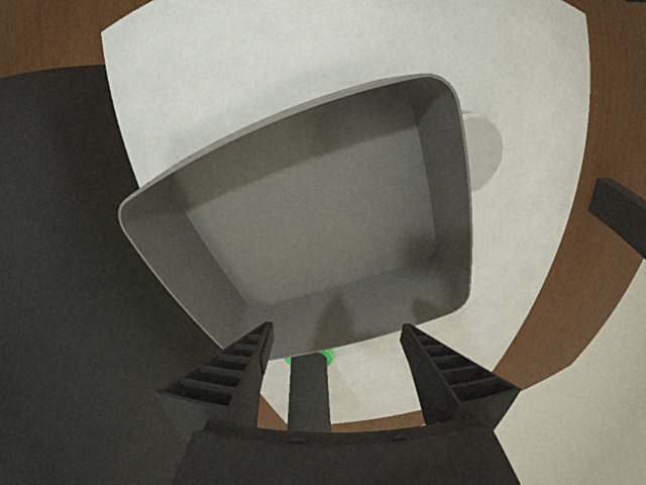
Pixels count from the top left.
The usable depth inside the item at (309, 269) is 99 mm.
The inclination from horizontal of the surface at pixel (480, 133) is 0 degrees.
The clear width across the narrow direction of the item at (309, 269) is 235 mm.
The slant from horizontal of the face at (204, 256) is 90 degrees.
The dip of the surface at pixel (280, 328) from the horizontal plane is 90 degrees.
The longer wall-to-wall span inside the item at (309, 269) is 285 mm.
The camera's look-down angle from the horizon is 57 degrees.
